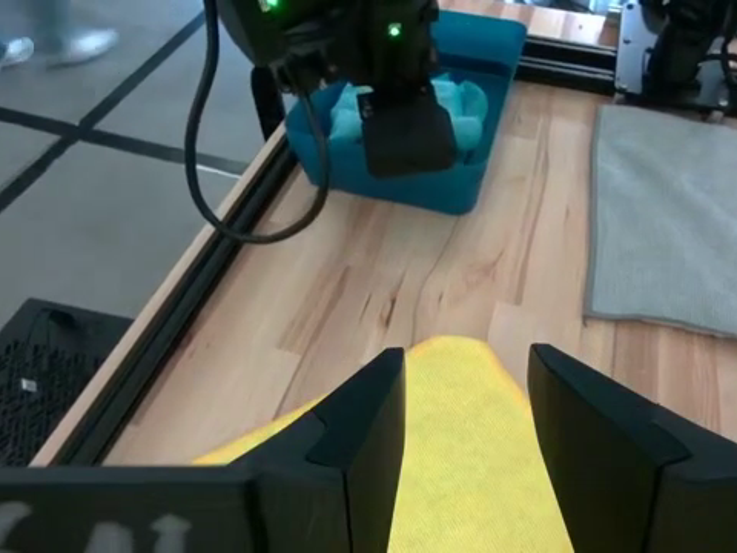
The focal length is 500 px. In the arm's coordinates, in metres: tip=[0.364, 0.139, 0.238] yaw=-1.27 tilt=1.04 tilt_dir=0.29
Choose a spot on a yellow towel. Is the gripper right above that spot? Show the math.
Yellow towel: pixel (473, 506)
Spot straight below the gripper: below the picture
Offset right in the picture ≈ 0.026 m
Offset up in the picture ≈ 0.037 m
Picture right, in the arm's axes = (cos(yaw), sin(yaw)) = (cos(-1.27), sin(-1.27)) = (0.296, -0.955)
Picture up, in the arm's axes = (-sin(yaw), cos(yaw)) = (0.955, 0.296)
Move = offset right × picture right + offset up × picture up = 0.026 × (0.296, -0.955) + 0.037 × (0.955, 0.296) = (0.043, -0.014) m
Target = tip + move = (0.364, 0.139) + (0.043, -0.014) = (0.407, 0.125) m
Length of the move = √(0.043² + (-0.014)²) = 0.045 m
Lined up (within 0.02 m)? 0.045 ≥ 0.02, so no
